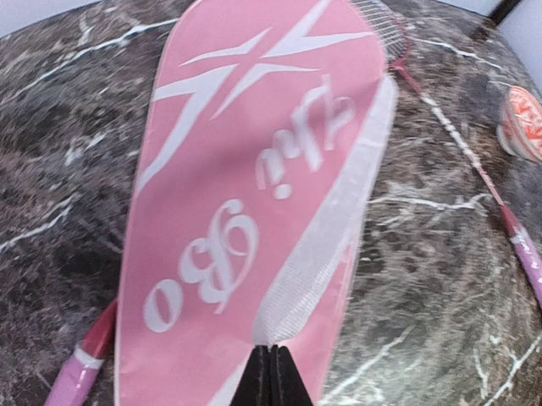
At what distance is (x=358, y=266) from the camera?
0.750 feet

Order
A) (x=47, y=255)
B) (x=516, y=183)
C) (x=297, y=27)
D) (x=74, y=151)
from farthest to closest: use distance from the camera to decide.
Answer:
(x=516, y=183), (x=297, y=27), (x=74, y=151), (x=47, y=255)

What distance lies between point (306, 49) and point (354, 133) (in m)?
0.100

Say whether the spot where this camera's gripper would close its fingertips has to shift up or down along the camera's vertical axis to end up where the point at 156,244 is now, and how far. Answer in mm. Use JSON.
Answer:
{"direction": "up", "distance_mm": 25}

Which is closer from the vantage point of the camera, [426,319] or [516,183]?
[426,319]

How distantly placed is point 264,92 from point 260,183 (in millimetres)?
83

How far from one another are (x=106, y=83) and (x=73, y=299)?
20.4cm

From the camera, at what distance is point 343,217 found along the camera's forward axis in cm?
22.6

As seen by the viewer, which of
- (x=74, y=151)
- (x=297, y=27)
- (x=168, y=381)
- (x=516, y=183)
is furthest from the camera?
(x=516, y=183)

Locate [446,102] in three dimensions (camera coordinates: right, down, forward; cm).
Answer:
(23.5, -13.0, 30.7)

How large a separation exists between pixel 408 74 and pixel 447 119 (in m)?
0.074

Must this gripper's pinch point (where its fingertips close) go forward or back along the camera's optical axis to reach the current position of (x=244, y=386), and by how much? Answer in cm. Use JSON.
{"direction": "back", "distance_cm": 2.6}

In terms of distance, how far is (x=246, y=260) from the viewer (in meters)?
0.201

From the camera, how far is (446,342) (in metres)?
0.219

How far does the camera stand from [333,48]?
0.876 feet

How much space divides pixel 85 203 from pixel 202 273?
117 mm

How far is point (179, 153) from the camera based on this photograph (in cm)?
21.7

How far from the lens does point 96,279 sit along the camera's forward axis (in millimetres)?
195

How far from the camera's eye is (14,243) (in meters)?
0.188

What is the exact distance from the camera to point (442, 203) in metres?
0.260

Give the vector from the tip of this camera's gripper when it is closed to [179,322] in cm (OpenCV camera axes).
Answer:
(-5.9, 2.6, 8.7)

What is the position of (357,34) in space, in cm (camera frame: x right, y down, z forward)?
(11.0, -19.8, 28.8)

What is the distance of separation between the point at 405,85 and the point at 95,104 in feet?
1.116

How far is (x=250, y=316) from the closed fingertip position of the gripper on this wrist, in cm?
9.7

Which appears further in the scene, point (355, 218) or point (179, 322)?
point (355, 218)

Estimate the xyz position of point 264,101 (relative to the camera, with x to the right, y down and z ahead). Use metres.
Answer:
(0.001, -0.086, 0.236)

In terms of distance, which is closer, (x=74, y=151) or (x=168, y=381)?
(x=168, y=381)
